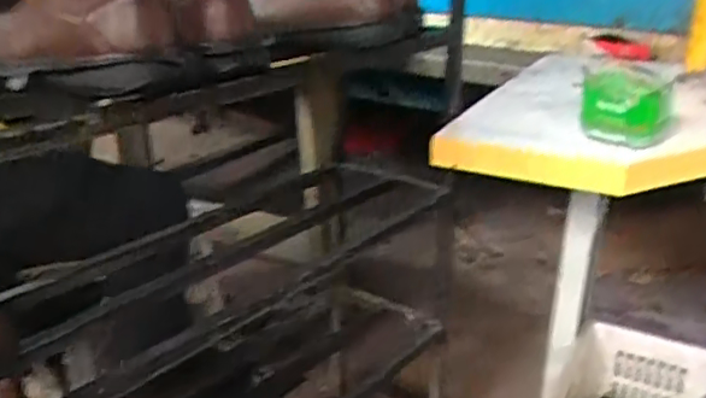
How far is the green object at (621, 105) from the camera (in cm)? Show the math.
Edges: (581, 105), (671, 105)
True size ≈ 10.2 cm
Size in the image = 671 - 581 = 90 px
Focal length ≈ 680 px
Depth = focal length * true size / size in the image = 680 * 10.2 / 90 = 77.1 cm
